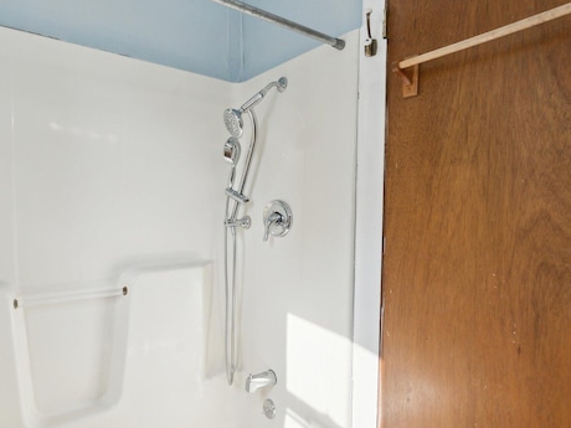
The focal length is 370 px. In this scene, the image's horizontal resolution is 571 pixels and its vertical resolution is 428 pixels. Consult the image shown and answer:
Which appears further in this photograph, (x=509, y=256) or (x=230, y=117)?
(x=230, y=117)

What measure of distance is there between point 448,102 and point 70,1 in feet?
4.49

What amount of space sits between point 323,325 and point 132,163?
3.16 feet

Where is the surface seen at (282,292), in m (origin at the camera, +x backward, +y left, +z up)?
(-1.45, 0.02, -0.30)

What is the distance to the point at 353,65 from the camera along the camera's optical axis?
1.21m

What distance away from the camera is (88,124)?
52.7 inches

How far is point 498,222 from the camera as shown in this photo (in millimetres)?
919

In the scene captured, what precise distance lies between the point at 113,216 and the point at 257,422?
102 centimetres

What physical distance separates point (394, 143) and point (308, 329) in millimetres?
697

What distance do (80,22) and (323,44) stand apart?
93 centimetres

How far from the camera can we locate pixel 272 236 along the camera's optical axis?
1488mm

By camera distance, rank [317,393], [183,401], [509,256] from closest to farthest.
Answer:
1. [509,256]
2. [317,393]
3. [183,401]

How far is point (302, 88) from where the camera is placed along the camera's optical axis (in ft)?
4.46

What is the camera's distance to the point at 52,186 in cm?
127

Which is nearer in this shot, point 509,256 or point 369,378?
point 509,256

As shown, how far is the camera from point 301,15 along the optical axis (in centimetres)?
144

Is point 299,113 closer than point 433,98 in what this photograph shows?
No

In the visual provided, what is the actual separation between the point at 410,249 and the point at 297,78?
74cm

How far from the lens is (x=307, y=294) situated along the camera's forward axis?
1348 millimetres

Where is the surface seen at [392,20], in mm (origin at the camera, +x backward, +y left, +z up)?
(-1129, -315, 578)

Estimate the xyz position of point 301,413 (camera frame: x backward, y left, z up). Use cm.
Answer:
(-135, -5, -71)

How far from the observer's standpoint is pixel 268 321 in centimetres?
151

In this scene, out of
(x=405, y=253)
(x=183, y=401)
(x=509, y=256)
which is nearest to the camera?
(x=509, y=256)
